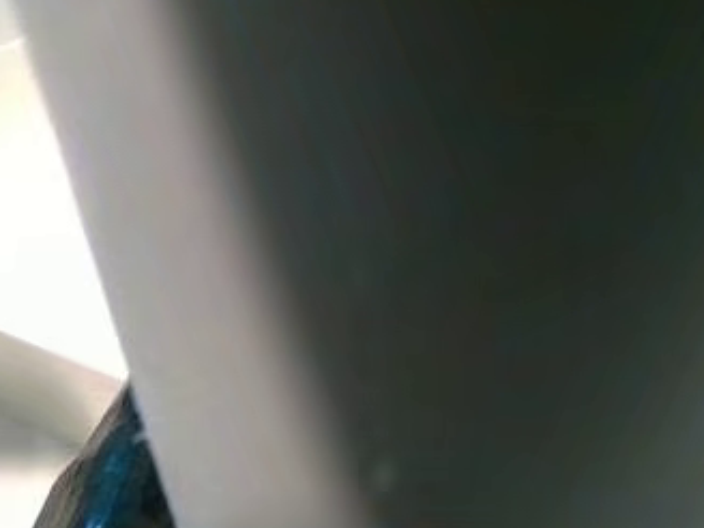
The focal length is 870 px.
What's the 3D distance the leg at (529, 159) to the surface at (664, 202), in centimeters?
0.9 centimeters

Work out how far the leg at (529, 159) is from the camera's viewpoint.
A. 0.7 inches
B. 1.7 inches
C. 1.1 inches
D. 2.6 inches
B.

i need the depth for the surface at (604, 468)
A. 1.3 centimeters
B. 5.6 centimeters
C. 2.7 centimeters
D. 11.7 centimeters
B.

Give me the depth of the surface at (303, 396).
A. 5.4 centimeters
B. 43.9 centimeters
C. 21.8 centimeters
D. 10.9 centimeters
A.

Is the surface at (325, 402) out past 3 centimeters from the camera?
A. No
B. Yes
B.

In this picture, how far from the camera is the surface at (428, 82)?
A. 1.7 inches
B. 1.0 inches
A.

